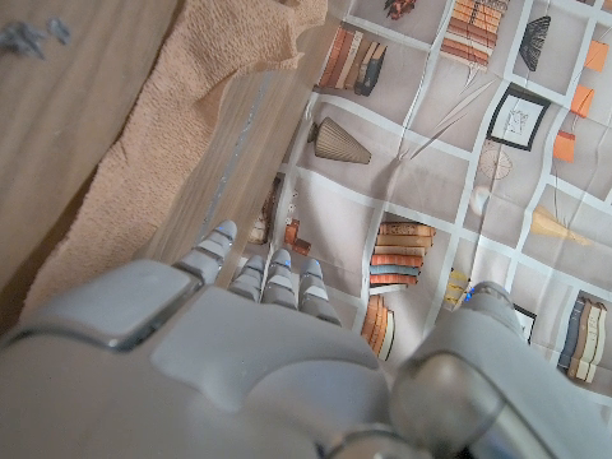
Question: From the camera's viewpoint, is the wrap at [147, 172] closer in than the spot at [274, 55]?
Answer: yes

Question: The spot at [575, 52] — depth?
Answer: about 58.9 cm

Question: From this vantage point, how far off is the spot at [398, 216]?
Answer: about 56.3 cm

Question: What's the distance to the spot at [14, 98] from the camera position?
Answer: about 9.3 cm

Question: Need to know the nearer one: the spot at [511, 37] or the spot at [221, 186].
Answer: the spot at [221, 186]

